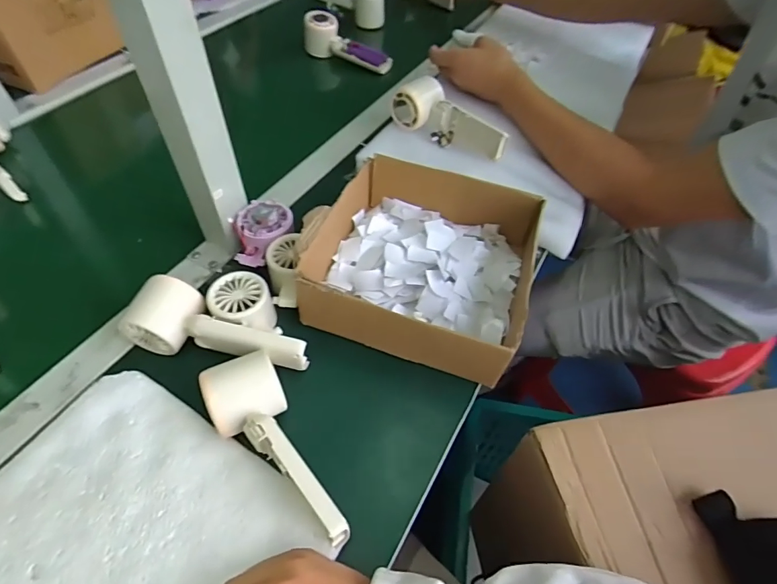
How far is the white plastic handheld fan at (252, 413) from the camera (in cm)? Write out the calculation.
Edges: (242, 355), (332, 546)
Real span ≈ 15.9 cm
Span in the image = √((332 − 242)² + (546 − 355)²) = 211 px
Focal length ≈ 440 px
Distance = focal length × real span ÷ span in the image = 440 × 15.9 ÷ 211 = 33.2 cm
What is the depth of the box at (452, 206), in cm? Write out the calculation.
Edges: (301, 255), (523, 330)
Real span ≈ 24.5 cm
Span in the image = √((523 − 301)² + (330 − 255)²) = 234 px
Distance = focal length × real span ÷ span in the image = 440 × 24.5 ÷ 234 = 46.1 cm
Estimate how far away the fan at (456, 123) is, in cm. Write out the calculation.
Edges: (395, 93), (504, 148)
Real span ≈ 16.0 cm
Span in the image = √((504 − 395)² + (148 − 93)²) = 122 px
Distance = focal length × real span ÷ span in the image = 440 × 16.0 ÷ 122 = 57.7 cm
